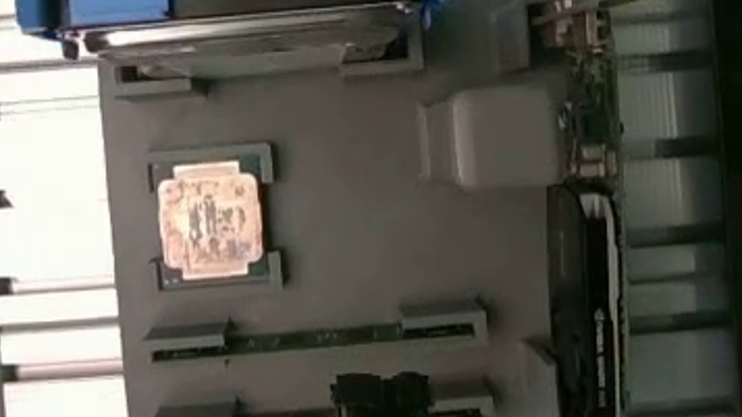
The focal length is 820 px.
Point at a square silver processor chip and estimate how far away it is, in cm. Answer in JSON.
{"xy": [213, 237], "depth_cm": 35.0}
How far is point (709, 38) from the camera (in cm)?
36.9
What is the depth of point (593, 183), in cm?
30.4
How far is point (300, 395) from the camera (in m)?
0.363
